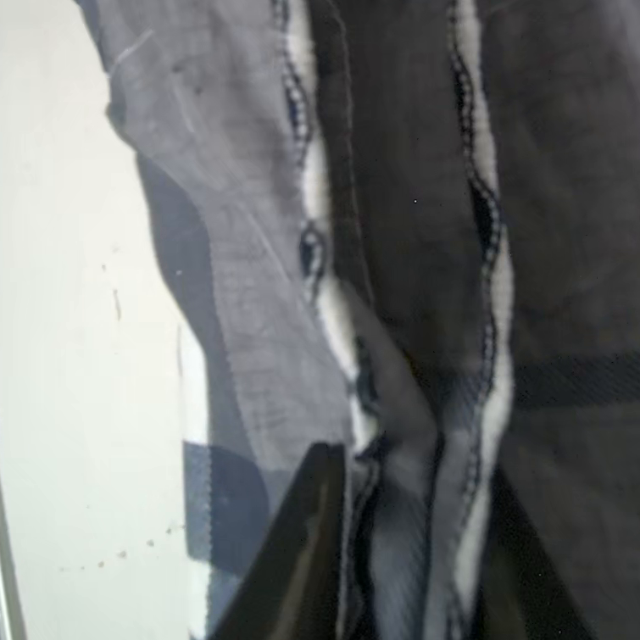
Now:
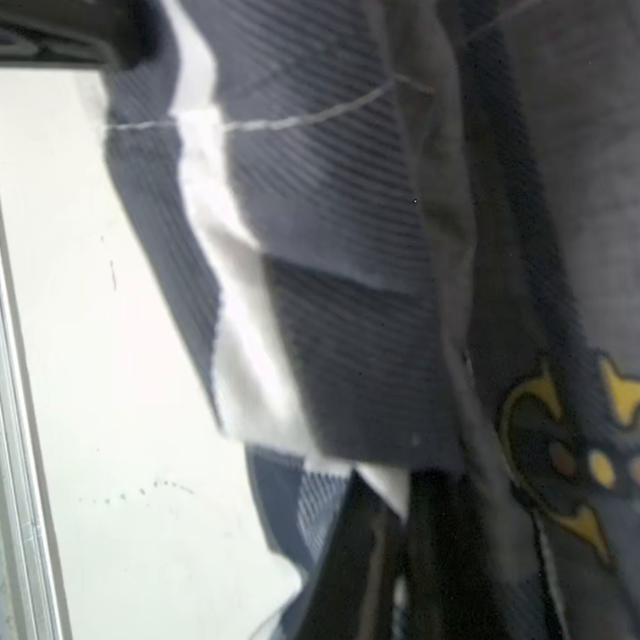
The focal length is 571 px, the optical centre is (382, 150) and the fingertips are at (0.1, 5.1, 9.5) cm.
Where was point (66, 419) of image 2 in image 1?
[44, 478]
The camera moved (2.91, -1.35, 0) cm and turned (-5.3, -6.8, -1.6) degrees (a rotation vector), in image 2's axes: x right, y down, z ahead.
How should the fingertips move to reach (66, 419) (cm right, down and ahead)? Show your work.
In image 1: (44, 478)
Lens distortion: small
Without the rotation = (44, 478) rotated by (5.3, 6.8, 1.6) degrees = (135, 387)
Disparity in x = 135 − 66 = 69 px
Pixels from centre = 135 − 382 = -247 px
Depth = (focal length × move right − pixels from centre × move ahead) / disparity = (571 × 2.91 − (-247) × 0) / 69 = (1661.61 − 0) / 69 = 1661.61 / 69 = 24.1 cm
Right of the camera ≈ -13.4 cm
Down from the camera ≈ 10.6 cm
Offset = (right, down, depth) − fingertips = (-13.4, 10.6, 24.1) − (0.1, 5.1, 9.5) = (-13.5, 5.5, 14.6) cm
Between the fingers? no
